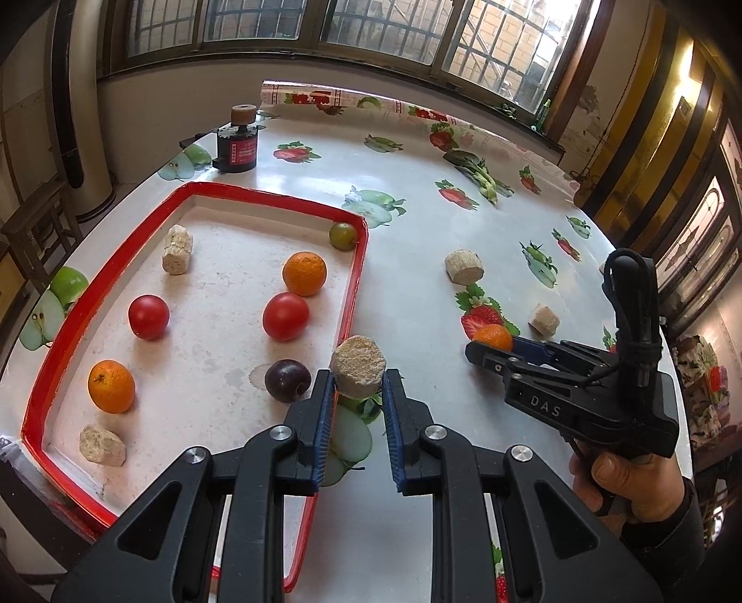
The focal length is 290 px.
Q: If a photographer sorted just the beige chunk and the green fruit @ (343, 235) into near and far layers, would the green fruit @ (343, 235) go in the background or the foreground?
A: the background
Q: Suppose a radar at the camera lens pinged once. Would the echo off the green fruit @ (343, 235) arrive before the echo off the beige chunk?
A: no
